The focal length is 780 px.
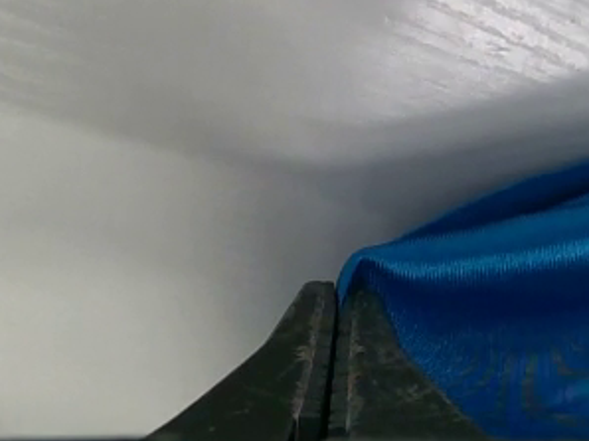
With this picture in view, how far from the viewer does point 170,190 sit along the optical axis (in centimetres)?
16.5

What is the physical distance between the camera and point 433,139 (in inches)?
6.23

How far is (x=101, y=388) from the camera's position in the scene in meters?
0.21

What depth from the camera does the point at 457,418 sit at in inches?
3.28

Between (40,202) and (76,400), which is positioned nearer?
(40,202)

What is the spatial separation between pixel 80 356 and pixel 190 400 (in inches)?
1.27

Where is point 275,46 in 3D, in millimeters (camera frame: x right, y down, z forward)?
(-3, -32, 144)

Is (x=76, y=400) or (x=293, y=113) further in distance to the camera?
(x=76, y=400)

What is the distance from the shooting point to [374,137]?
0.517 feet

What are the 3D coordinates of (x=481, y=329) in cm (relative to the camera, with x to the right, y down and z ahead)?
(4.2, 2.5, 17.2)

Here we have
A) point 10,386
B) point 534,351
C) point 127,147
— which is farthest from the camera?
point 10,386

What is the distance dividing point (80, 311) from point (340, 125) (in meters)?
0.08

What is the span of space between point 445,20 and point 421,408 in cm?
8.1

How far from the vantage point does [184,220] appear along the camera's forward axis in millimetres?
171

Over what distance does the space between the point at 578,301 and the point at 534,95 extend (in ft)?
0.17

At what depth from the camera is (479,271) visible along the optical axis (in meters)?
0.16

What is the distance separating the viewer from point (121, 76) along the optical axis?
14.7 centimetres

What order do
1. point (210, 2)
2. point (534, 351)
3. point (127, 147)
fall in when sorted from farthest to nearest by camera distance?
point (534, 351)
point (127, 147)
point (210, 2)

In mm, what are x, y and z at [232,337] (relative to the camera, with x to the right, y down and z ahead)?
(-15, 29, 197)

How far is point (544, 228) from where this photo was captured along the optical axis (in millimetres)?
160

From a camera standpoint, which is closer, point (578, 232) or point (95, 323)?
point (578, 232)

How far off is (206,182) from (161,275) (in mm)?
29

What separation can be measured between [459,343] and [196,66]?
84mm
